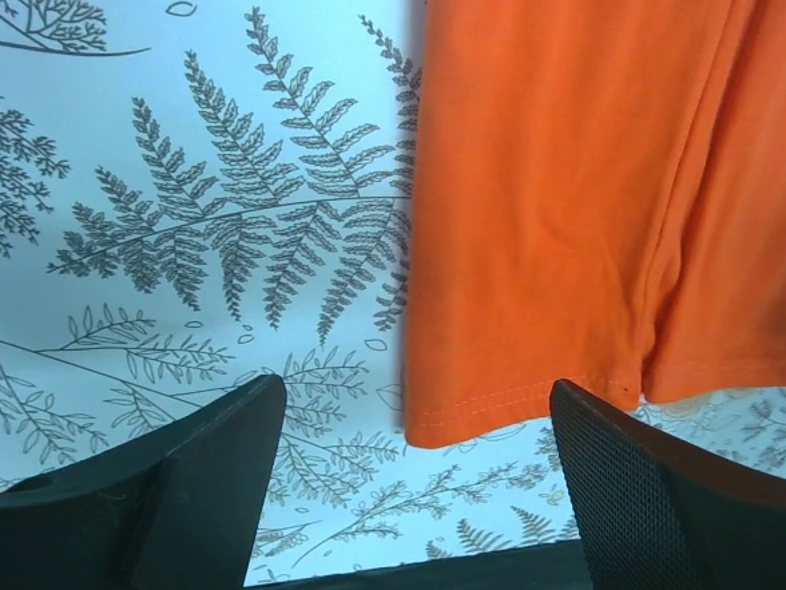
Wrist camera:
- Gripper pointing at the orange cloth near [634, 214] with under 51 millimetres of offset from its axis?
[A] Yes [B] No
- B
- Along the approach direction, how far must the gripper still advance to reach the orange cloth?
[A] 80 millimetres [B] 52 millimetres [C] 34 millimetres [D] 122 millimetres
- A
